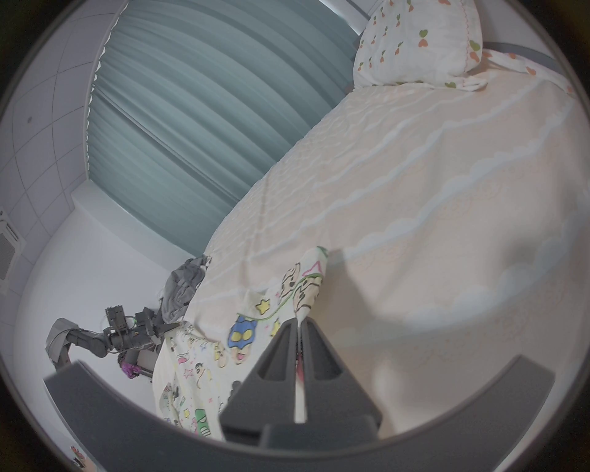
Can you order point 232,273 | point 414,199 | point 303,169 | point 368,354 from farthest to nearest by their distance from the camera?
point 303,169
point 232,273
point 414,199
point 368,354

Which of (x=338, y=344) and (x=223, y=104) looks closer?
(x=338, y=344)

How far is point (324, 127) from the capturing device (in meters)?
0.552

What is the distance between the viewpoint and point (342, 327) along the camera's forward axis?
0.332 ft

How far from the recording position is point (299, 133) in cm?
106.0

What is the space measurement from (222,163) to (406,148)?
1.470 metres

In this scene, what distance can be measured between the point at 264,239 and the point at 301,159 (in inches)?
12.21

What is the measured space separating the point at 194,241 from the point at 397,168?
8.282 feet

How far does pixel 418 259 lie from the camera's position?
0.294ft

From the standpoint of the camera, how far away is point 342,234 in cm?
16.3

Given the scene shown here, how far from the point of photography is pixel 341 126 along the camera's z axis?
0.382 m

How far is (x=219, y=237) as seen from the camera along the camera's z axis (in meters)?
0.939

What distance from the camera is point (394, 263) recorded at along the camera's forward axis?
0.102m

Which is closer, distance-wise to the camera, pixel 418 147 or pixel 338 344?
pixel 338 344

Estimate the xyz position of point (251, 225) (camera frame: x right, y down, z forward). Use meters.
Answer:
(-0.128, -0.031, 0.465)

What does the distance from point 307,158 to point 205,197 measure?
57.52 inches

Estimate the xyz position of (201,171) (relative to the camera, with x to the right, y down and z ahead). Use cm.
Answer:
(-90.1, -61.7, 133.5)

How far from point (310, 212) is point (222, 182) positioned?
146.4 cm

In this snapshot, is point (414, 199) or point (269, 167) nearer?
point (414, 199)

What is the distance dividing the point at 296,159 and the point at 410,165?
0.471 metres

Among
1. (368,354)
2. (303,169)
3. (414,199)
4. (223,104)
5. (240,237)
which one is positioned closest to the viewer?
(368,354)

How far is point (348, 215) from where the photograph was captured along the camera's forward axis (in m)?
0.172

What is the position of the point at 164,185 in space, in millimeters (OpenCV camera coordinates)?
(-1448, -561, 1422)
